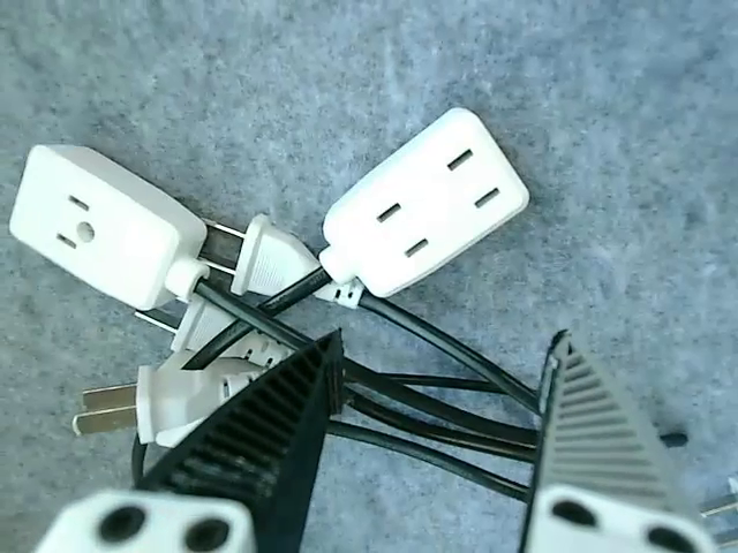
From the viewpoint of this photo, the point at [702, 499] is 7.2 in away.
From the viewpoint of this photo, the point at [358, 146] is 5.8 in away.
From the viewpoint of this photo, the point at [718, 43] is 4.9 in away.
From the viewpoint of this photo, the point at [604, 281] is 6.1 in away.
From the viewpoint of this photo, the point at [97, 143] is 6.2 in away.
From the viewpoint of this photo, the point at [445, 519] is 8.0 in away.
